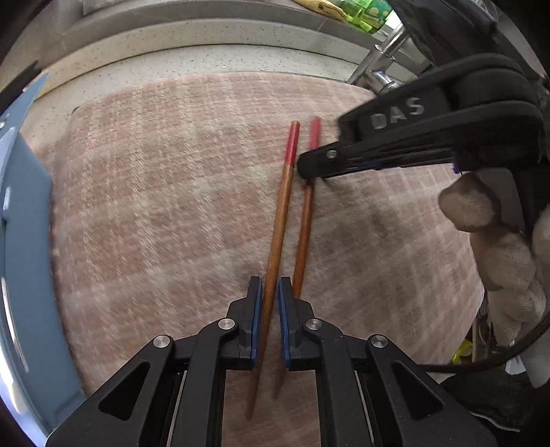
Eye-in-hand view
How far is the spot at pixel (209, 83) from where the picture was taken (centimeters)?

14.8

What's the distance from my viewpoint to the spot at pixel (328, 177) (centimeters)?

15.7

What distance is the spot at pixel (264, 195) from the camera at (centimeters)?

13.8

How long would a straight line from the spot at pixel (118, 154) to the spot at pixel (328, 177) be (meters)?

0.159

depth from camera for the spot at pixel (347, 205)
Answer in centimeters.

15.7

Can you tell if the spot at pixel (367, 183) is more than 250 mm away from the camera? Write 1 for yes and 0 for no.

0

